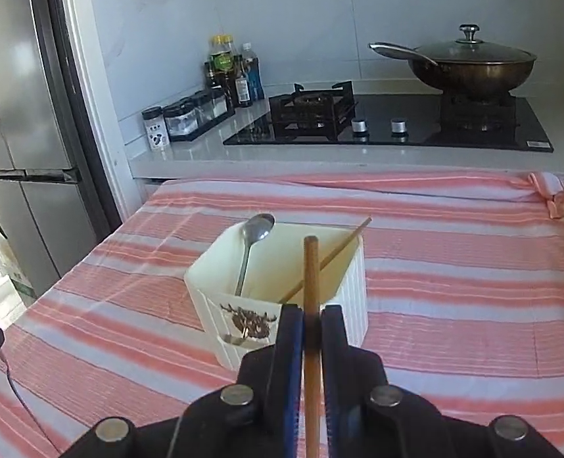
depth of pixel 237,11: 1.241 metres
pixel 505,301 depth value: 0.439 metres
pixel 22,9 z distance from camera: 0.817 metres
pixel 447,265 depth estimate: 0.521 metres
pixel 233,306 depth: 0.367 metres
